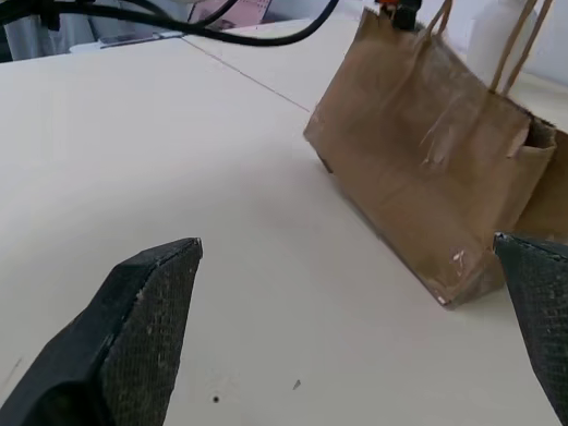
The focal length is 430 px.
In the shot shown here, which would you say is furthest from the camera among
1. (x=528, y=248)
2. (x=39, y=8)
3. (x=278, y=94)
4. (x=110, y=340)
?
(x=278, y=94)

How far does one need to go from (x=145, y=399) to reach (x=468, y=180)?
23.7 centimetres

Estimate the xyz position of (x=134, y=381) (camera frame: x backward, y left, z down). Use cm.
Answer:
(-6.8, 2.3, 2.6)

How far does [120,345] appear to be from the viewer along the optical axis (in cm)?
6.4

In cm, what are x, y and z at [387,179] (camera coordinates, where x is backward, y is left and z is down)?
(-31.5, -7.6, -2.5)

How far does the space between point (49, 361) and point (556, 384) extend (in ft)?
0.274

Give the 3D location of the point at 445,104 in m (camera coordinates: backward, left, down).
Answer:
(-0.273, -0.104, -0.071)

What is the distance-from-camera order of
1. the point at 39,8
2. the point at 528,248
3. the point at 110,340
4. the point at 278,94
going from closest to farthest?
1. the point at 110,340
2. the point at 528,248
3. the point at 39,8
4. the point at 278,94

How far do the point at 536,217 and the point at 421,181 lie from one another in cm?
7.5

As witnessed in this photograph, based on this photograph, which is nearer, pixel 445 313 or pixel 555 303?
pixel 555 303

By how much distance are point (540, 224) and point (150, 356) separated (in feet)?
0.820

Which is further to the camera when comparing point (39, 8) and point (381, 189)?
point (381, 189)

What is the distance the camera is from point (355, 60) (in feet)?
1.111

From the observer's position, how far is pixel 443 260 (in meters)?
0.274

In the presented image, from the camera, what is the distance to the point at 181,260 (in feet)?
0.294

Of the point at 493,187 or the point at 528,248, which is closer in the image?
the point at 528,248

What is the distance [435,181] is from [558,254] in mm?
211

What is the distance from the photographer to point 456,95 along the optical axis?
10.48 inches

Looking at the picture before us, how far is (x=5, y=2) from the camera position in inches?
8.50

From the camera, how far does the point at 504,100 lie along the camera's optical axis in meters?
0.239

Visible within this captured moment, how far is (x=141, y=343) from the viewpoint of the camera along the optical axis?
0.070 m

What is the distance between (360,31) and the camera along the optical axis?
33.6cm

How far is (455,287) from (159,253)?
0.227 m
